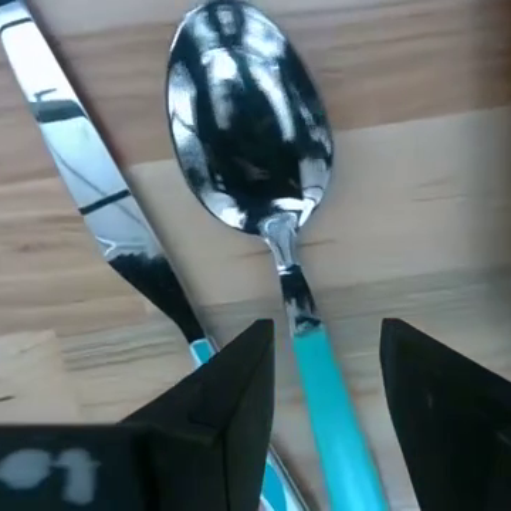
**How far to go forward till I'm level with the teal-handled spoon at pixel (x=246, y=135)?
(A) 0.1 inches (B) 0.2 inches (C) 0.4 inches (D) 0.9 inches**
(D) 0.9 inches

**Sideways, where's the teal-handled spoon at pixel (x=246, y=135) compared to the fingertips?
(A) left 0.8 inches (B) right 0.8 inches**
(A) left 0.8 inches

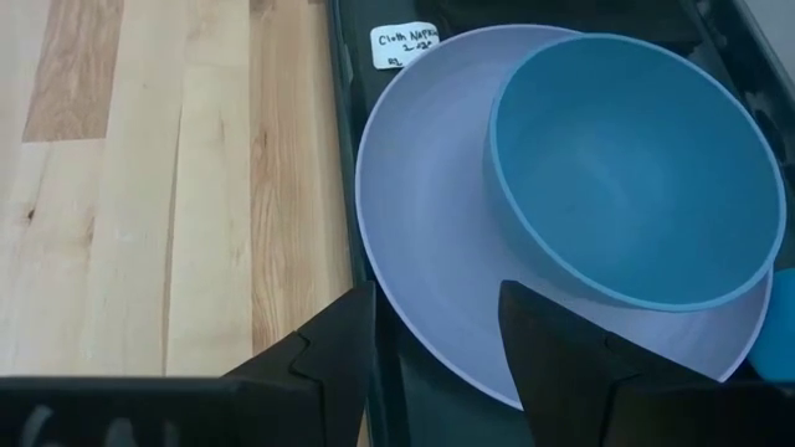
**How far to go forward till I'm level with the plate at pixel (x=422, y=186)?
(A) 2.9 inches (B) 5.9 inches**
(B) 5.9 inches

